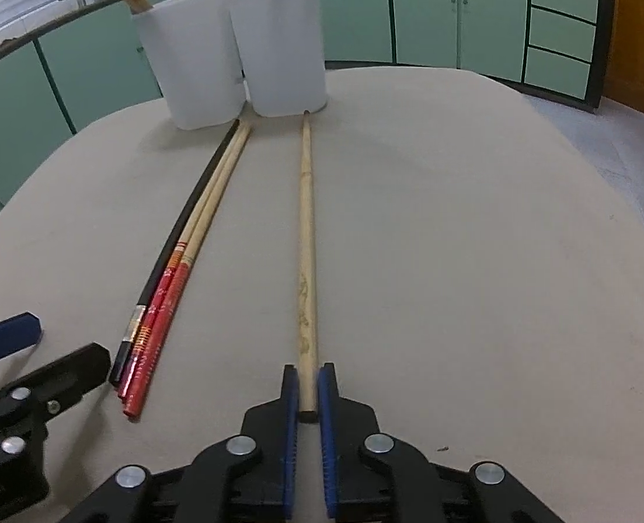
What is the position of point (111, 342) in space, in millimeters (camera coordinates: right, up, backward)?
(-101, -38, -148)

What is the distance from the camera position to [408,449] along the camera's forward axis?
73 millimetres

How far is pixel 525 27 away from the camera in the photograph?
133.9 centimetres

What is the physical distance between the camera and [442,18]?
1521mm

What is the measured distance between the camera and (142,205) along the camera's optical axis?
22.5 cm

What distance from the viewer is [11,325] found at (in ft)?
0.434

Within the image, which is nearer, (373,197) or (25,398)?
(25,398)

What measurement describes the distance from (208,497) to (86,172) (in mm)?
340

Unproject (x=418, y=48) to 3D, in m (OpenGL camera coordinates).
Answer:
(0.550, 1.205, -1.718)

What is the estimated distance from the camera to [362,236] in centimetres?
17.7

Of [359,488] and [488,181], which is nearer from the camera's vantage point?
[359,488]

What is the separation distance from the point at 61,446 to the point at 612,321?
25.5 cm

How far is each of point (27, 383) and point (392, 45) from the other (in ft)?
7.152

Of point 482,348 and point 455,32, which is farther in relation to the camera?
point 455,32

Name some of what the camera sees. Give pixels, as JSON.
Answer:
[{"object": "green cabinets", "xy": [16, 119]}]

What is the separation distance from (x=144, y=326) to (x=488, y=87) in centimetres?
37.9

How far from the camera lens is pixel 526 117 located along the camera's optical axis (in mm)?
266

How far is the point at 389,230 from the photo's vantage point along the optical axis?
0.584ft
